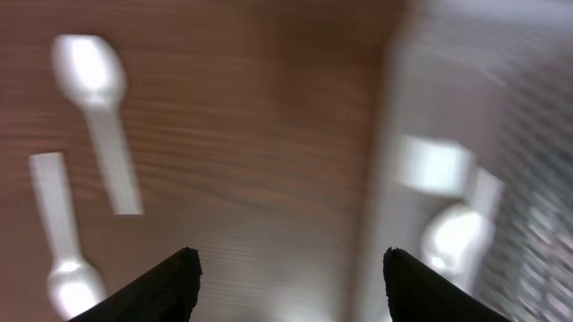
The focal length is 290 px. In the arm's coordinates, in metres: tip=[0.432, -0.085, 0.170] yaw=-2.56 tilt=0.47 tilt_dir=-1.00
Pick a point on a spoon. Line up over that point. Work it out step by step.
Spoon: pixel (90, 77)
Going straight down, the gripper lands at: (286, 199)
Error right in the image ≈ -0.188 m
Error up in the image ≈ 0.115 m
Image right, in the arm's axes = (cos(yaw), sin(yaw)) = (cos(-2.56), sin(-2.56)) = (-0.836, -0.549)
Image up, in the arm's axes = (-sin(yaw), cos(yaw)) = (0.549, -0.836)
Move = error right · image right + error up · image up = -0.188 · (-0.836, -0.549) + 0.115 · (0.549, -0.836) = (0.220, 0.007) m
Target = tip + move = (0.432, -0.085) + (0.220, 0.007) = (0.652, -0.078) m
Length of the move = √(0.220² + 0.007²) = 0.220 m
Lined up to begin with (within 0.02 m)? 0.220 ≥ 0.02, so no
